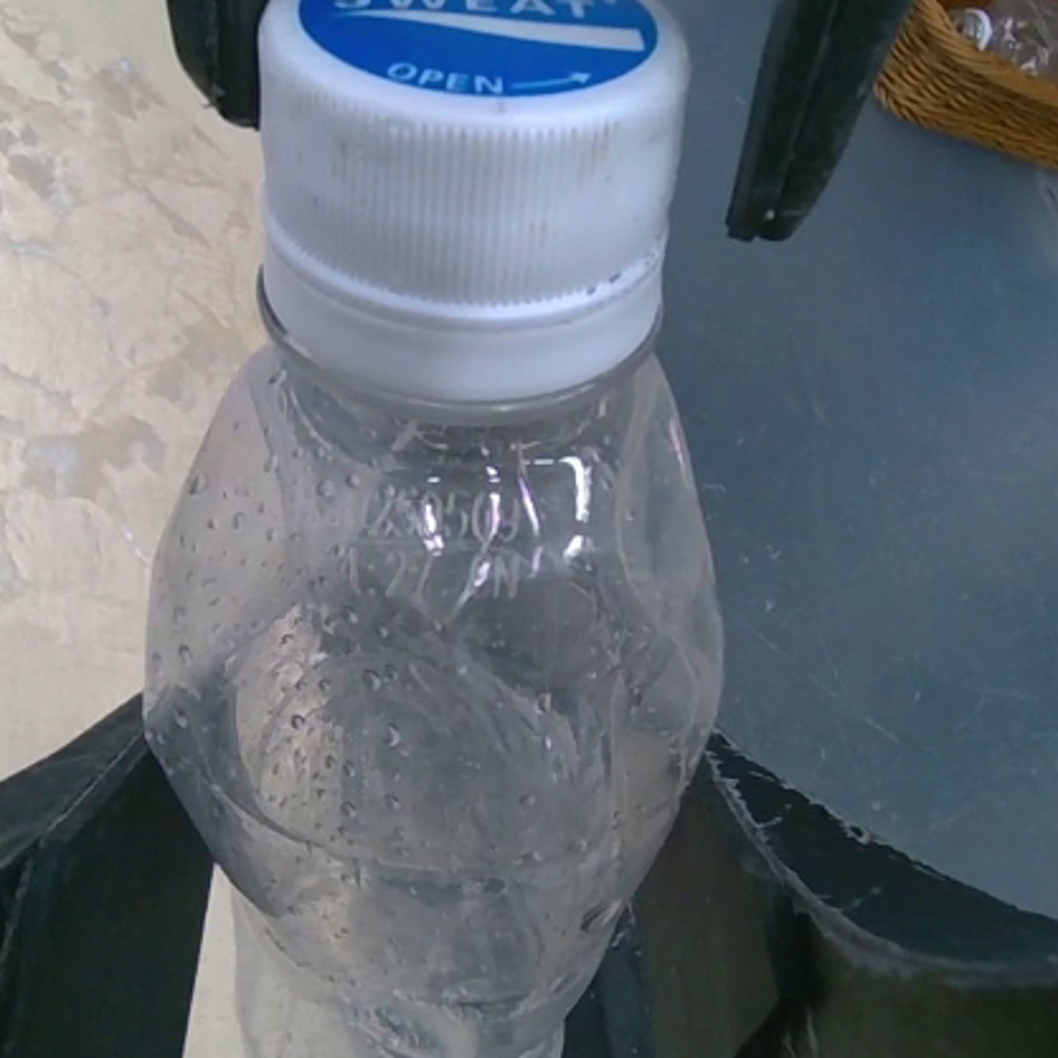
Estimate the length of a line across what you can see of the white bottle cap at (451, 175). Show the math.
Physical size: about 2.8 cm
Edges: (265, 175), (676, 175)
Size in the image = 676 - 265 = 411 px
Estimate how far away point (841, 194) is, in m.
0.645
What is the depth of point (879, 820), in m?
0.444
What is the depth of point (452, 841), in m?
0.098
